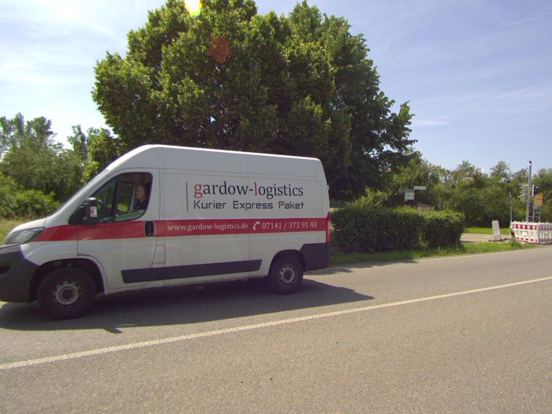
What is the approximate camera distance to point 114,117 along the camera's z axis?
1164 centimetres

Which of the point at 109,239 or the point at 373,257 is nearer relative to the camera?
the point at 109,239

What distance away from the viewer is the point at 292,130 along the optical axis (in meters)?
12.1

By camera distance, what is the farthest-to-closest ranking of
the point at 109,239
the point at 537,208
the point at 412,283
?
the point at 537,208
the point at 412,283
the point at 109,239

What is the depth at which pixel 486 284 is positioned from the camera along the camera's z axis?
7326 mm

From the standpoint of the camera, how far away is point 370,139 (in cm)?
2177

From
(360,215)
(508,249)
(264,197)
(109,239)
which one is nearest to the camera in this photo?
(109,239)

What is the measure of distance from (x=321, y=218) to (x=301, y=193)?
65 cm

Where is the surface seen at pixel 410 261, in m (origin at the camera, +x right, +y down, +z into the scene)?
(4.07, 1.59, 10.78)

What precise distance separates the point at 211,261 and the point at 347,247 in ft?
9.29

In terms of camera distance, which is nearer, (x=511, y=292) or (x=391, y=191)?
(x=511, y=292)

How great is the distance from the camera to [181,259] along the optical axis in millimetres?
5501

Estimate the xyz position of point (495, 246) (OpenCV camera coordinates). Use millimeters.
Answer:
(9662, 1673, 15754)

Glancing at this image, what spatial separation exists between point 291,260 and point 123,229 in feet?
9.53

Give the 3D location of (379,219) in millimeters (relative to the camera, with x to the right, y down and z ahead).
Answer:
(3820, 448, 13238)

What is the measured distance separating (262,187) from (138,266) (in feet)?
7.74

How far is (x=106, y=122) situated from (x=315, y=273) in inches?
352

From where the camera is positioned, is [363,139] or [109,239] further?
[363,139]

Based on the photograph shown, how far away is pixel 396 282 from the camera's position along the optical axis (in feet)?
24.4

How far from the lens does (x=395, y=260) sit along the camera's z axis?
1095 cm

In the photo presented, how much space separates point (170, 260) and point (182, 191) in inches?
48.6

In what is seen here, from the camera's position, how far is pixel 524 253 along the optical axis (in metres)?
13.4

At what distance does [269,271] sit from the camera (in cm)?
631
